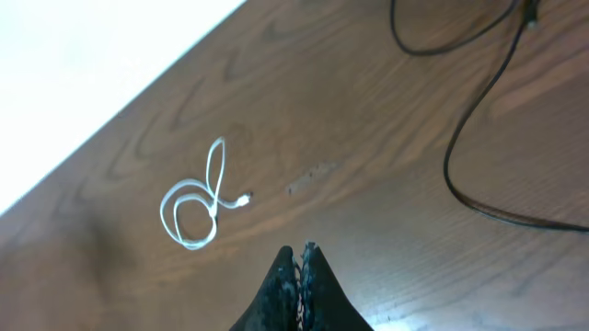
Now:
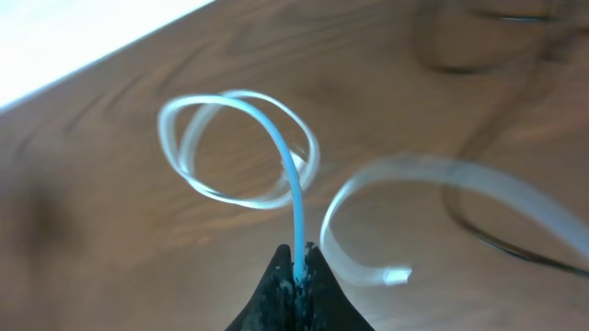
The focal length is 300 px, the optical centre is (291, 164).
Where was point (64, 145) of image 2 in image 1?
[110, 185]
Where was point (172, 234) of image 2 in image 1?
[205, 250]
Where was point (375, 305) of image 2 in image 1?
[394, 293]
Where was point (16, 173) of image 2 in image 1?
[78, 214]
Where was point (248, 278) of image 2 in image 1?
hidden
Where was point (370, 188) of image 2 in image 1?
[371, 182]
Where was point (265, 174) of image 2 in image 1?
[274, 183]
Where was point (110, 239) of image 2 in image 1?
[157, 260]
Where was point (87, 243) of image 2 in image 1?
[140, 266]
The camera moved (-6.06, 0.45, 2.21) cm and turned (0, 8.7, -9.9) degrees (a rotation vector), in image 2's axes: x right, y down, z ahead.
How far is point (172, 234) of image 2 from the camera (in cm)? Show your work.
In image 1: (205, 250)
Lens distortion: small
Corrected for the turn = (205, 250) rotated by (0, -8.7, 9.9) degrees = (138, 234)
Shift in x = 138 - 172 = -34 px
Pixels from centre = 138 - 291 = -153 px
Depth = (focal length * move right - pixels from centre * move ahead) / shift = (300 * (-6.06) - (-153) * 2.21) / (-34) = (-1818 - (-338.13)) / (-34) = -1479.87 / (-34) = 43.5 cm
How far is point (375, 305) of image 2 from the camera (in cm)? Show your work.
In image 1: (394, 293)
Lens distortion: small
Corrected for the turn = (394, 293) rotated by (0, -8.7, 9.9) degrees = (323, 300)
Shift in x = 323 - 375 = -52 px
Pixels from centre = 323 - 291 = 32 px
Depth = (focal length * move right - pixels from centre * move ahead) / shift = (300 * (-6.06) - 32 * 2.21) / (-52) = (-1818 - 70.72) / (-52) = -1888.72 / (-52) = 36.3 cm
